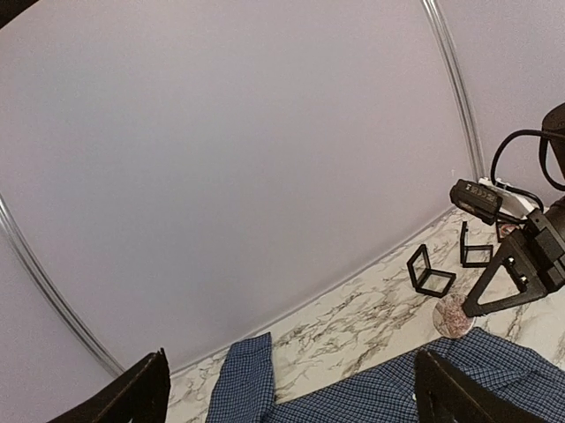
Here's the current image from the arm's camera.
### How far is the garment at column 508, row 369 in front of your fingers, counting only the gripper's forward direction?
13.9 cm

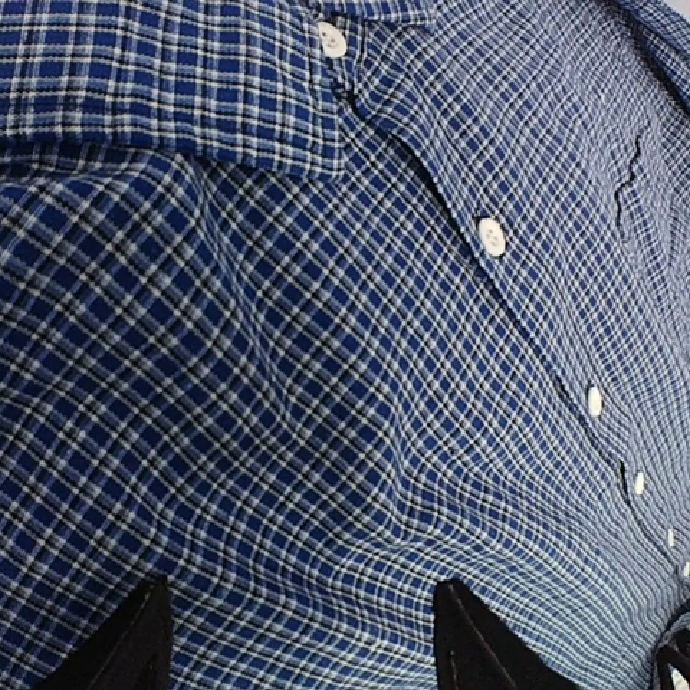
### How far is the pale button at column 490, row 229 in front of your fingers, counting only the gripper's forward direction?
9.7 cm

